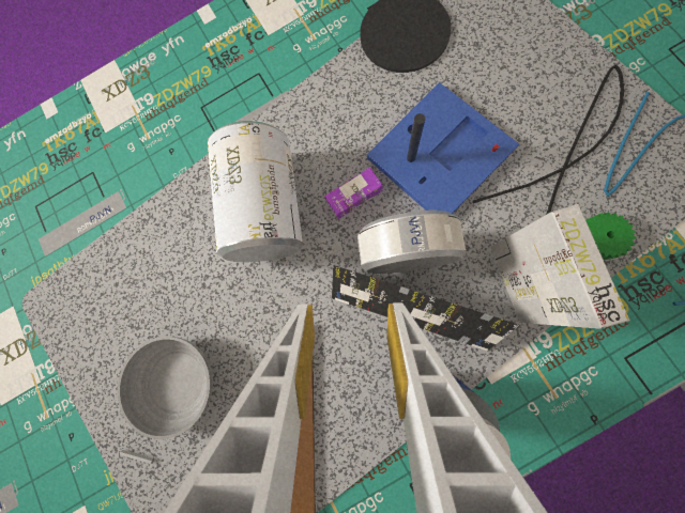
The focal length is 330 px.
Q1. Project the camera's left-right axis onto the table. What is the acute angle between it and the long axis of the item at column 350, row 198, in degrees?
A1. 32

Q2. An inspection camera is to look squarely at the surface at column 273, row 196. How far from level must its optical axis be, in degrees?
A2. 49

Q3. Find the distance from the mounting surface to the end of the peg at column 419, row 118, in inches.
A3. 2.7

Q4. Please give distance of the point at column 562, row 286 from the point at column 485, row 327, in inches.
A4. 2.8

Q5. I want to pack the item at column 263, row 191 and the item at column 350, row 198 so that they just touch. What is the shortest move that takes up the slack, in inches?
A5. 1.1

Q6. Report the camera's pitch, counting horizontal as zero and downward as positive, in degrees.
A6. 79

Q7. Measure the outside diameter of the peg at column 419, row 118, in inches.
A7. 0.3

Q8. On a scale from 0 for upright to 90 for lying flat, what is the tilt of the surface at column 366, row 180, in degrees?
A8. 90

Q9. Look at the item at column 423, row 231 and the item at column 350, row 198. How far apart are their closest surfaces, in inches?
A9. 1.4

